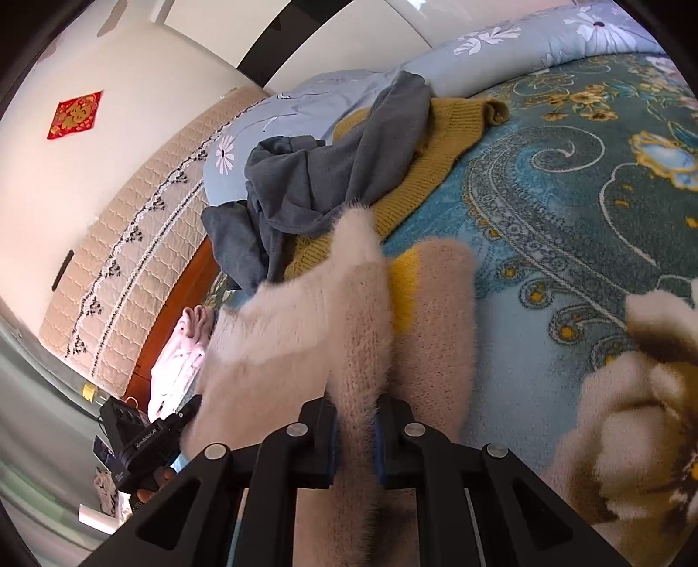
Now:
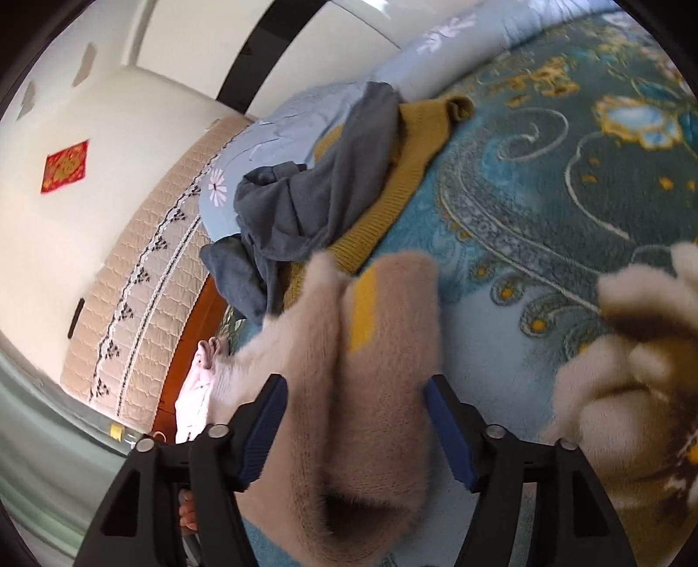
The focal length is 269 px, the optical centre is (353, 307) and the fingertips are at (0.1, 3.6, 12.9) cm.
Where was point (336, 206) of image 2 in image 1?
[355, 185]
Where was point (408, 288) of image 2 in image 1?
[454, 278]
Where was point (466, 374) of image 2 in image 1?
[489, 374]
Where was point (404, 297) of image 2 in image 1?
[449, 287]
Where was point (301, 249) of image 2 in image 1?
[312, 224]
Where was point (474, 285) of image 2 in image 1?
[502, 284]
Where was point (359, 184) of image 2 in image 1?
[383, 167]
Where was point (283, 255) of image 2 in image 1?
[292, 227]
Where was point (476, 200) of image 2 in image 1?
[507, 202]
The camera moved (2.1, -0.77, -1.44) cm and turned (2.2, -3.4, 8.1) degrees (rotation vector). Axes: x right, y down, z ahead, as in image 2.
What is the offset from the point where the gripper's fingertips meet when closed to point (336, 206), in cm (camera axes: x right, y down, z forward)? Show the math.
Match in image 1: (355, 185)
Lens distortion: small
With the camera's turn undone = (355, 185) rotated by (-2.2, 3.4, -8.1) degrees = (355, 197)
Shift in x = 355 - 336 = 19 px
Pixels from centre = 355 - 353 = 2 px
Depth = (focal length * move right - pixels from centre * move ahead) / shift = (269 * 2.1 - 2 * (-1.44)) / 19 = (564.9 - (-2.88)) / 19 = 567.78 / 19 = 29.9 cm
Right of the camera: about -2.1 cm
Down from the camera: about -11.9 cm
From the fingertips = (right, down, depth) - fingertips = (-2.1, -11.9, 29.9) - (0.1, 3.6, 12.9) = (-2.2, -15.5, 17.0) cm
Is that point where the fingertips would close? no
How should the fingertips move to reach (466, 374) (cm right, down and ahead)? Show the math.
Match in image 1: (489, 374)
Lens distortion: too large to triangulate
Depth: about 13.0 cm
Right of the camera: about 5.9 cm
Down from the camera: about 3.5 cm
From the fingertips = (right, down, depth) - fingertips = (5.9, 3.5, 13.0) - (0.1, 3.6, 12.9) = (5.8, -0.1, 0.1) cm
Is that point where the fingertips would close? no
